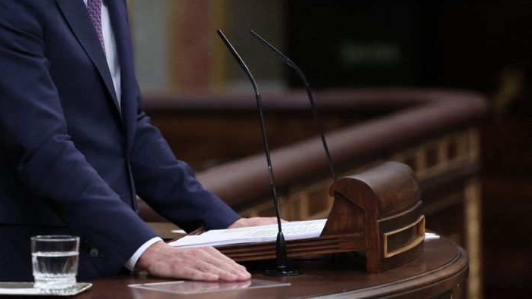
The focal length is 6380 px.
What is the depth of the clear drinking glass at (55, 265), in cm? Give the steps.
Opposite edges: (55, 234), (55, 294)
Physical span across the view ≈ 10.2 cm
Apparent span = 294 - 234 = 60 px
Depth = focal length × physical span / apparent span = 6380 × 10.2 / 60 = 1084.6 cm
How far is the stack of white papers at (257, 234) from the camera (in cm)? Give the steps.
Opposite edges: (170, 242), (324, 228)
Physical span across the view ≈ 27.0 cm
Apparent span = √((324 - 170)² + (242 - 228)²) = 155 px
Depth = focal length × physical span / apparent span = 6380 × 27.0 / 155 = 1111.4 cm
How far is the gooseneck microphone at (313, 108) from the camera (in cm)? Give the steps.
Opposite edges: (253, 30), (337, 178)
Physical span across the view ≈ 30.0 cm
Apparent span = √((337 - 253)² + (178 - 30)²) = 170 px
Depth = focal length × physical span / apparent span = 6380 × 30.0 / 170 = 1125.9 cm
